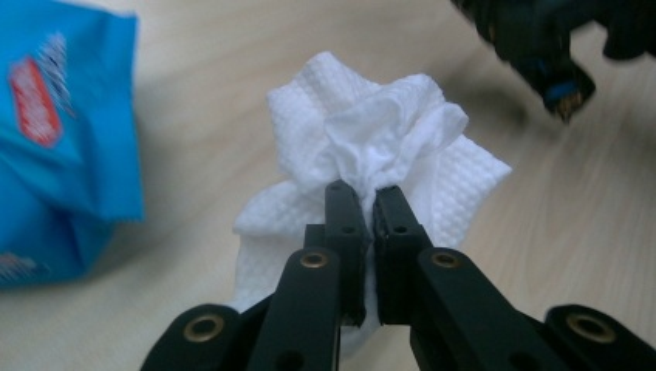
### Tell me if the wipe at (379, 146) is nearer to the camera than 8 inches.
Yes.

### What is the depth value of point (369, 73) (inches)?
9.2 inches.

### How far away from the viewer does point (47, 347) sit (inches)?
4.5 inches.

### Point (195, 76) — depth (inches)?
7.7 inches.

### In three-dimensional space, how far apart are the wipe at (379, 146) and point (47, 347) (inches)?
5.2 inches.

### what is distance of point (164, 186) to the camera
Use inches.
6.1 inches.

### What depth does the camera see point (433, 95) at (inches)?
4.8 inches.

